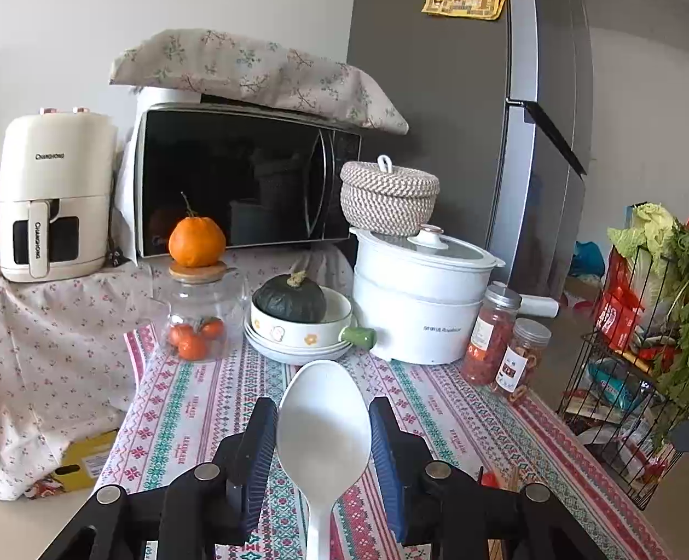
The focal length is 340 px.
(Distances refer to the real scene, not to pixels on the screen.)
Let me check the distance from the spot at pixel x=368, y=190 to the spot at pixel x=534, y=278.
62.2 centimetres.
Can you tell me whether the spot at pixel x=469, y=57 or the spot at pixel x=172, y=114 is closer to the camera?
The spot at pixel x=172, y=114.
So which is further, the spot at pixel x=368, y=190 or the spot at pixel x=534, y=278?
The spot at pixel x=534, y=278.
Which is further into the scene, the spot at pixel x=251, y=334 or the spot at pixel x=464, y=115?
The spot at pixel x=464, y=115.
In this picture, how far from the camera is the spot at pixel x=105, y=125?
44.0 centimetres.
